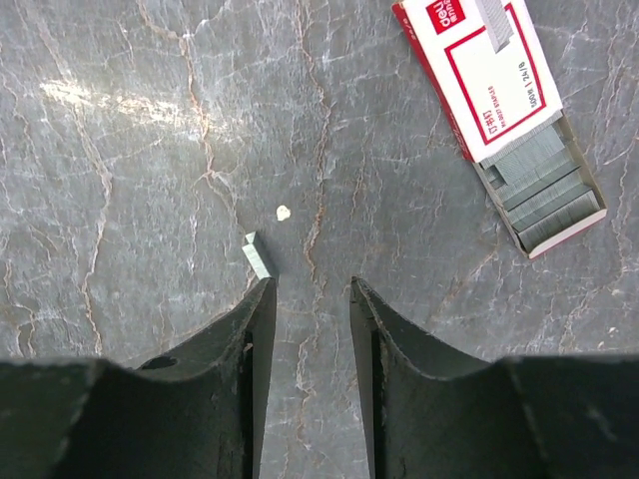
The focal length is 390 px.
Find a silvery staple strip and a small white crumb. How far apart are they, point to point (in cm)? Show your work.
Silvery staple strip: pixel (580, 209), depth ≈ 17.4 cm
Small white crumb: pixel (283, 212), depth ≈ 17.6 cm
Difference in the image plane ≈ 13.4 cm
Depth difference = 17.6 − 17.4 = 0.2 cm
Distance = √(difference in the image plane² + depth difference²) = √(13.4² + 0.2²) = 13.4 cm
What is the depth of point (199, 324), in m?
0.201
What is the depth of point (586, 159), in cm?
17.3
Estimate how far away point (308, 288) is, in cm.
19.4
